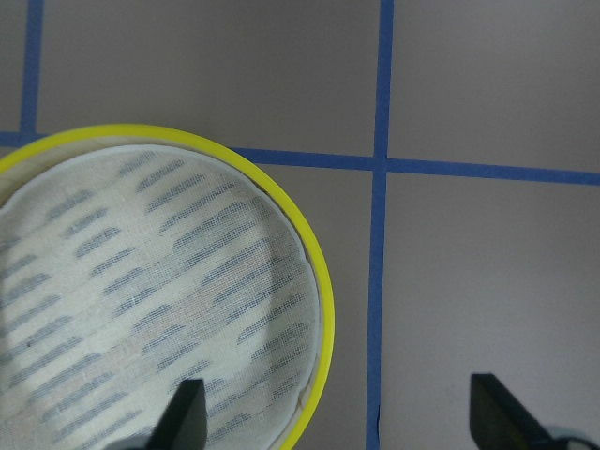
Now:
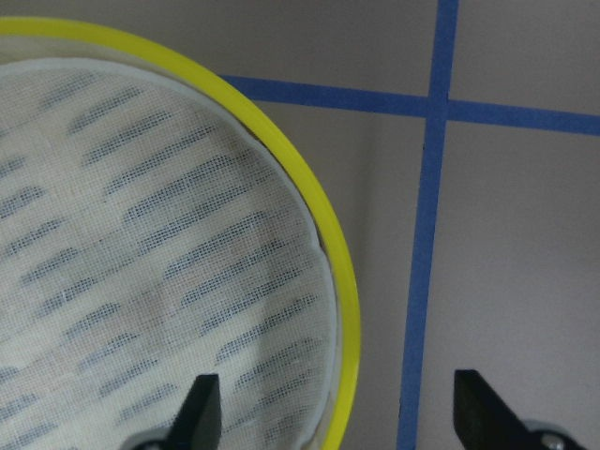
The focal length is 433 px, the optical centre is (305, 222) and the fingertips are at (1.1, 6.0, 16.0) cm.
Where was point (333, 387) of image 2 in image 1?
[318, 350]
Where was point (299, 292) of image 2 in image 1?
[293, 290]
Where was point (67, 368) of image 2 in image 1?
[136, 351]
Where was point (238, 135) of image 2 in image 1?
[249, 188]
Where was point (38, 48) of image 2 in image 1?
[123, 139]
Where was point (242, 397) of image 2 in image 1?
[256, 365]
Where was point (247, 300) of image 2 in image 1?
[258, 298]
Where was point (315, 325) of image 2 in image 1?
[305, 313]
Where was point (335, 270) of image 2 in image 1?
[316, 273]
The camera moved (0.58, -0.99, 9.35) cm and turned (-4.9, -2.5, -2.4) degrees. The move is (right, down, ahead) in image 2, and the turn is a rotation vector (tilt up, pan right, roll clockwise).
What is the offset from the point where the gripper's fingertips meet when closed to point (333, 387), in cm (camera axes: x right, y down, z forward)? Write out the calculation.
Same point in image 1: (318, 350)
Lens distortion: small
Corrected for the turn = (318, 350) rotated by (4.9, 2.5, 2.4) degrees = (332, 312)
Parallax in y = 312 - 387 = -75 px
Pixels from centre = 312 - 222 = 90 px
Depth = (focal length × move down - pixels from centre × move ahead) / parallax = (433 × (-0.99) - 90 × 9.35) / (-75) = (-428.67 - 841.5) / (-75) = -1270.17 / (-75) = 16.9 cm
Right of the camera = (x - centre x) × depth / focal length = (333 - 305) × 16.9 / 433 = 1.1 cm
Down from the camera = (y - centre y) × depth / focal length = (387 - 222) × 16.9 / 433 = 6.4 cm
Offset = (right, down, depth) - fingertips = (1.1, 6.4, 16.9) - (1.1, 6.0, 16.0) = (0.0, 0.4, 0.9) cm
Between the fingers? maybe
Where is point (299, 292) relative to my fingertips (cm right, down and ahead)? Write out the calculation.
Same point in image 1: (293, 290)
Lens distortion: small
Corrected for the turn = (293, 290) rotated by (4.9, 2.5, 2.4) degrees = (310, 252)
Parallax in y = 252 - 292 = -40 px
Pixels from centre = 252 - 222 = 30 px
Depth = (focal length × move down - pixels from centre × move ahead) / parallax = (433 × (-0.99) - 30 × 9.35) / (-40) = (-428.67 - 280.5) / (-40) = -709.17 / (-40) = 17.7 cm
Right of the camera = (x - centre x) × depth / focal length = (299 - 305) × 17.7 / 433 = -0.2 cm
Down from the camera = (y - centre y) × depth / focal length = (292 - 222) × 17.7 / 433 = 2.9 cm
Offset = (right, down, depth) - fingertips = (-0.2, 2.9, 17.7) - (1.1, 6.0, 16.0) = (-1.3, -3.1, 1.7) cm
Between the fingers? no
